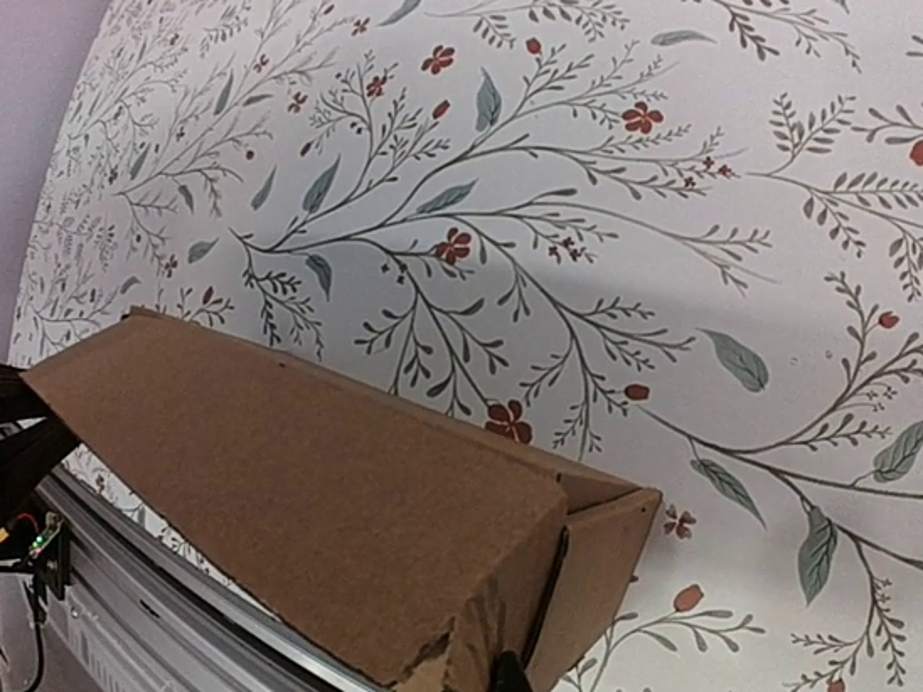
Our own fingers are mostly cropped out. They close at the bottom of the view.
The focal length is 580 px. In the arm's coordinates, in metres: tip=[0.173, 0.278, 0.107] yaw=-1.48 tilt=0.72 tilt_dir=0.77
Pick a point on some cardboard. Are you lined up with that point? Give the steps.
Cardboard: at (396, 529)
Where the gripper would land if lowered straight down: (560, 618)
Offset right in the image ≈ -0.016 m
Offset up in the image ≈ 0.027 m
Image right, in the arm's axes = (cos(yaw), sin(yaw)) = (cos(-1.48), sin(-1.48)) = (0.091, -0.996)
Image up, in the arm's axes = (-sin(yaw), cos(yaw)) = (0.996, 0.091)
Move = offset right · image right + offset up · image up = -0.016 · (0.091, -0.996) + 0.027 · (0.996, 0.091) = (0.025, 0.018) m
Target = tip + move = (0.173, 0.278) + (0.025, 0.018) = (0.198, 0.296) m
Distance to move = √(0.025² + 0.018²) = 0.031 m
Lined up (within 0.02 m)? 0.031 ≥ 0.02, so no
